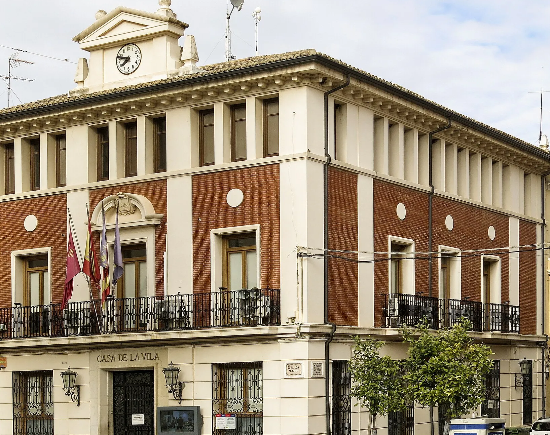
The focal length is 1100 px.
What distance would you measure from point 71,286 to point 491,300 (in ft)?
46.3

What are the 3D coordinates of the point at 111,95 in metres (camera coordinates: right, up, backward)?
(-4.40, 3.27, -29.52)

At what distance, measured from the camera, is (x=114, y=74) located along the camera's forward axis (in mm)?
30636

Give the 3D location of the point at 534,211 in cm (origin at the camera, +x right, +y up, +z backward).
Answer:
(926, 20, -3919)

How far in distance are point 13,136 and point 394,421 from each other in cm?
1358

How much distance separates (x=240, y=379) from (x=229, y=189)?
4.80m

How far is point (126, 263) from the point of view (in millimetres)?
29865

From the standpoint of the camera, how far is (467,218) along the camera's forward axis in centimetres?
3432

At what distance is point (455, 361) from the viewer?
19843 millimetres

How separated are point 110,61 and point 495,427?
1446 centimetres

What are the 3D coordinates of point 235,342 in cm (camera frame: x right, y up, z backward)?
(-96, -309, -2709)

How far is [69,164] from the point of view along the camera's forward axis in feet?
101

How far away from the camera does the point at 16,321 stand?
101 feet

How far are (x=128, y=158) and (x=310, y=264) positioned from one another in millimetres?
6641

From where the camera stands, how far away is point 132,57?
3036cm

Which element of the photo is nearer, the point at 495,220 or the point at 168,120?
the point at 168,120

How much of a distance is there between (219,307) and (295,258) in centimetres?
238

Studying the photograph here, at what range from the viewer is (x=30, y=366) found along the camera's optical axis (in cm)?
3066

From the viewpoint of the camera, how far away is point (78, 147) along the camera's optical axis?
30.6m
